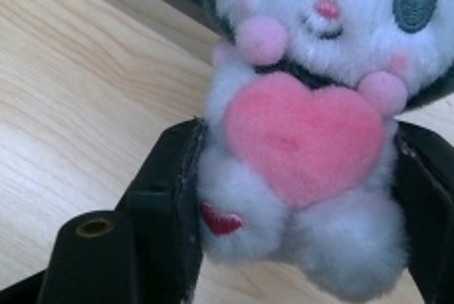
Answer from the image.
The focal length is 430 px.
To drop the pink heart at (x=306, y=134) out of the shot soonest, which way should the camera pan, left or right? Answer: Left
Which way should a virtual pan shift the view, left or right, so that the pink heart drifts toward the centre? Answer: Right
